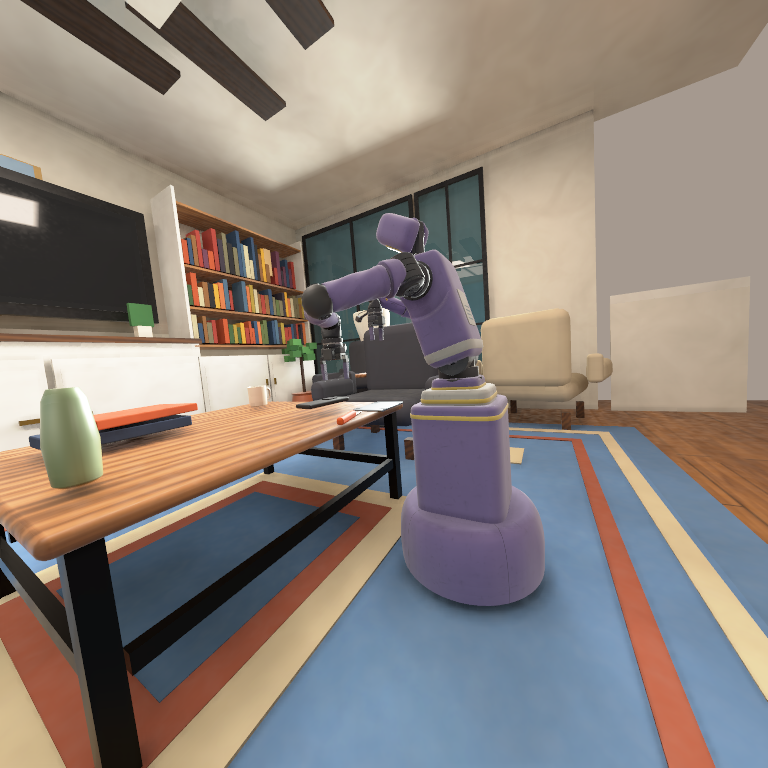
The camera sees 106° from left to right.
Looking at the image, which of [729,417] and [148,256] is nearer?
[729,417]

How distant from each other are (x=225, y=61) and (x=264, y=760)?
317.6cm

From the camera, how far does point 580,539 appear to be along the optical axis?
0.97 metres

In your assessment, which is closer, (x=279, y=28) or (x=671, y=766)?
(x=671, y=766)

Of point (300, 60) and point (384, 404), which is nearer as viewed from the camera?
point (384, 404)

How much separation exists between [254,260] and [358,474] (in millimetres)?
3019

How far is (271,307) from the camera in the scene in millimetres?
3625

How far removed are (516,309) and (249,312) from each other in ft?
10.13

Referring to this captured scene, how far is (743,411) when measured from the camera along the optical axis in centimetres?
240.7

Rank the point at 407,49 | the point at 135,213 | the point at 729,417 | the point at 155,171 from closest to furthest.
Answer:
1. the point at 407,49
2. the point at 729,417
3. the point at 135,213
4. the point at 155,171

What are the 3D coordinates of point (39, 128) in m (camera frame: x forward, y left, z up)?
(2.278, 2.753, 2.042)

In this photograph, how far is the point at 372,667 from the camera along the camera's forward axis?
616 millimetres

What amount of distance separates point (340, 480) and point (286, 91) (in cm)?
302.1

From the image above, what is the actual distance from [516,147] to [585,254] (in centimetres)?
137.2

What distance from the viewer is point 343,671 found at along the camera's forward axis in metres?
0.61

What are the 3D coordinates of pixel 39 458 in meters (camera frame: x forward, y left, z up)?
(0.808, 0.976, -0.211)

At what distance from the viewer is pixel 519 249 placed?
3.12m

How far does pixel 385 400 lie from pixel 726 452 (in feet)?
6.50

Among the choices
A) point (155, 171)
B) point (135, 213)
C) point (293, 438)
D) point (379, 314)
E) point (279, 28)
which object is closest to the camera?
point (293, 438)

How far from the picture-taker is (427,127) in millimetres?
2760

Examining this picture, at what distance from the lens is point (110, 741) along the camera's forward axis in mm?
447

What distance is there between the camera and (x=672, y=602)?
28.05 inches

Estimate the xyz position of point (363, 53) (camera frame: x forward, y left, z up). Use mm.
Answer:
(2052, 148, 2379)
